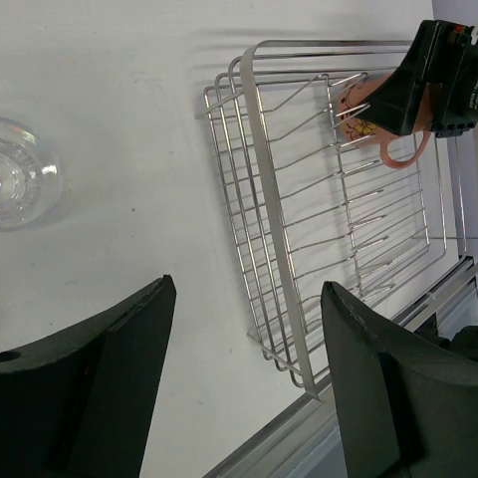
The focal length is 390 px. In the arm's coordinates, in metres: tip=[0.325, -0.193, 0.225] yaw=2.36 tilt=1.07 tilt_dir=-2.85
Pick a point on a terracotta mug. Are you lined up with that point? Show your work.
Terracotta mug: at (356, 128)
Going straight down, the gripper lands at: (82, 261)
Error right in the picture ≈ 0.286 m
Error up in the picture ≈ 0.150 m
Picture right, in the arm's axes = (cos(yaw), sin(yaw)) = (cos(2.36), sin(2.36)) = (-0.710, 0.704)
Picture up, in the arm's axes = (-sin(yaw), cos(yaw)) = (-0.704, -0.710)
Move = error right × picture right + error up × picture up = 0.286 × (-0.710, 0.704) + 0.150 × (-0.704, -0.710) = (-0.309, 0.095) m
Goal = tip + move = (0.325, -0.193) + (-0.309, 0.095) = (0.016, -0.098) m
Length of the move = √((-0.309)² + 0.095²) = 0.323 m
Lined up (within 0.02 m)? 0.323 ≥ 0.02, so no
